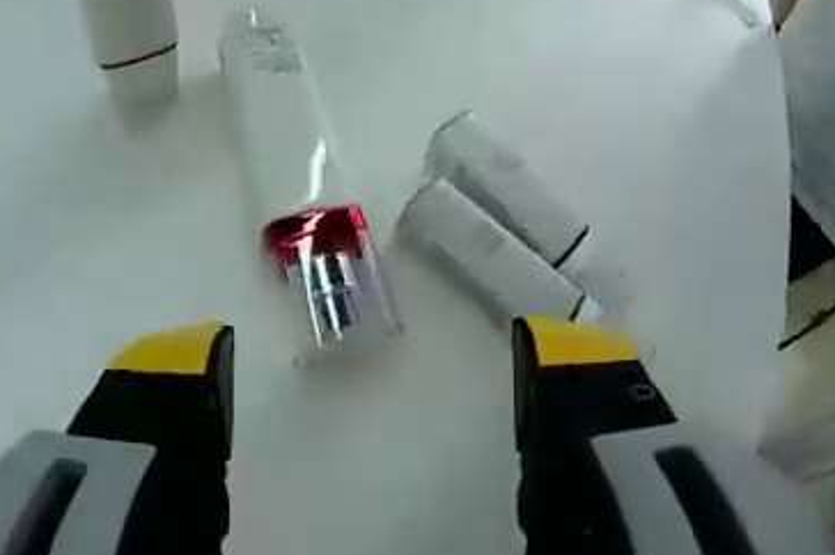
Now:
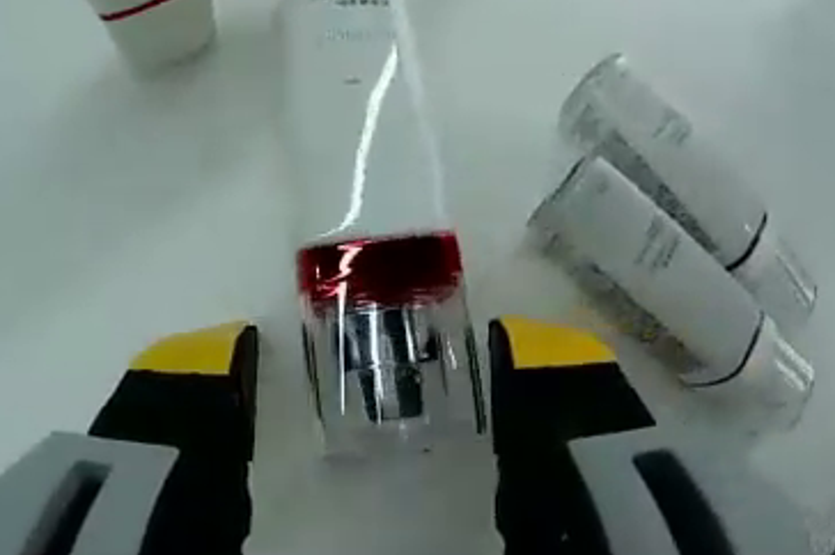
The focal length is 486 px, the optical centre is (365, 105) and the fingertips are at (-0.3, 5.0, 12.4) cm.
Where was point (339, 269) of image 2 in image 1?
[302, 229]
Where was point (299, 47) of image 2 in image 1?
[242, 98]
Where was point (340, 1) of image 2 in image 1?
[269, 70]
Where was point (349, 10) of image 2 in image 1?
[275, 76]
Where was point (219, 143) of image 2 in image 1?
[183, 167]
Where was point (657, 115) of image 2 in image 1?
[491, 152]
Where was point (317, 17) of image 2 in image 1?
[254, 80]
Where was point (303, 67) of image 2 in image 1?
[247, 113]
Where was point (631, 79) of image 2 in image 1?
[477, 127]
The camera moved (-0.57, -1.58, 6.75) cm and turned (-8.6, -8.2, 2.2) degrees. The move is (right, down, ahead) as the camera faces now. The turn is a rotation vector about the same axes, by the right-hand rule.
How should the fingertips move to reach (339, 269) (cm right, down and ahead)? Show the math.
Same point in image 1: (302, 229)
Lens distortion: small
With the camera's turn undone = (302, 229) rotated by (8.6, 8.2, -2.2) degrees = (376, 154)
Shift in y = 154 − 269 = -115 px
Pixels from centre = 154 − 105 = 49 px
Depth = (focal length × move down − pixels from centre × move ahead) / shift = (486 × (-1.58) − 49 × 6.75) / (-115) = (-767.88 − 330.75) / (-115) = -1098.63 / (-115) = 9.6 cm
Right of the camera ≈ -0.5 cm
Down from the camera ≈ 3.4 cm
From the fingertips = (right, down, depth) − fingertips = (-0.5, 3.4, 9.6) − (-0.3, 5.0, 12.4) = (-0.2, -1.6, -2.8) cm
Is that point where the fingertips would close? maybe
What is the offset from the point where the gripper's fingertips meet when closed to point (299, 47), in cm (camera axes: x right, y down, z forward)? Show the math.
Same point in image 1: (242, 98)
Lens distortion: small
With the camera's turn undone = (242, 98) rotated by (8.6, 8.2, -2.2) degrees = (311, 29)
Shift in y = 29 − 47 = -18 px
Pixels from centre = 29 − 105 = -76 px
Depth = (focal length × move down − pixels from centre × move ahead) / shift = (486 × (-1.58) − (-76) × 6.75) / (-18) = (-767.88 − (-513)) / (-18) = -254.88 / (-18) = 14.2 cm
Right of the camera = (x − centre x) × depth / focal length = (299 − 365) × 14.2 / 486 = -1.9 cm
Down from the camera = (y − centre y) × depth / focal length = (47 − 105) × 14.2 / 486 = -1.7 cm
From the fingertips = (right, down, depth) − fingertips = (-1.9, -1.7, 14.2) − (-0.3, 5.0, 12.4) = (-1.6, -6.7, 1.8) cm
Is that point where the fingertips would close? no
